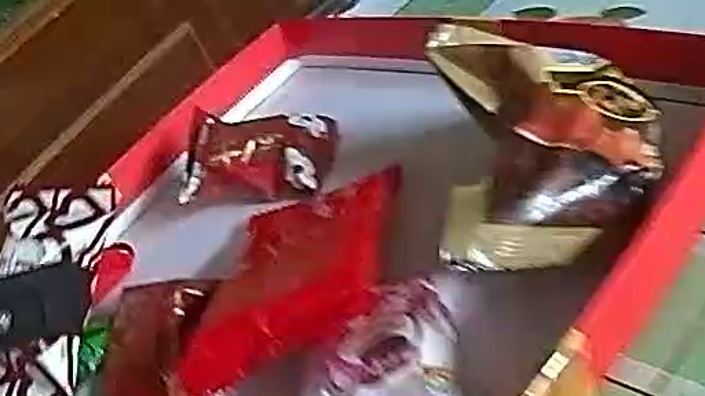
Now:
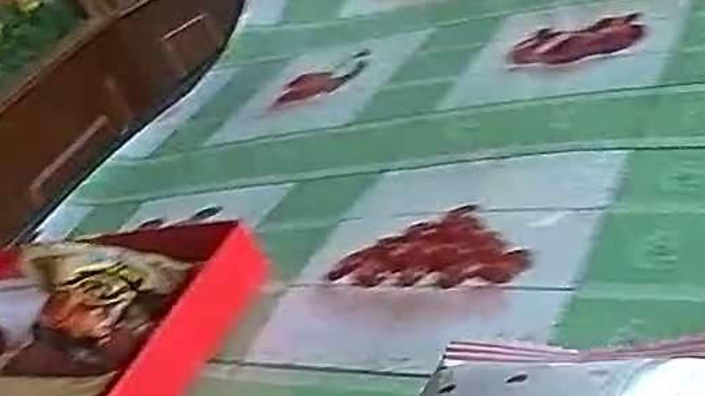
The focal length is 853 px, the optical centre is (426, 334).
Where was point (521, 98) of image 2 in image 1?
out of view
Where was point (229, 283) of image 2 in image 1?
out of view
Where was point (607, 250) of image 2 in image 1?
out of view
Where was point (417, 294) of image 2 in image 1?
out of view
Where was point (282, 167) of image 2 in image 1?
out of view
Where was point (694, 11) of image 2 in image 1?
out of view
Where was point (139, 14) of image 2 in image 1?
out of view
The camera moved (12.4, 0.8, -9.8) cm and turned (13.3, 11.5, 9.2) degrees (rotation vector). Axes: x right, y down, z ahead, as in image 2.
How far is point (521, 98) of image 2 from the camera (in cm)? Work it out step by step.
In image 1: out of view, so can't triangulate
Estimated depth ≈ 44.6 cm
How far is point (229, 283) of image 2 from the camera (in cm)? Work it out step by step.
In image 1: out of view, so can't triangulate
Estimated depth ≈ 36.4 cm
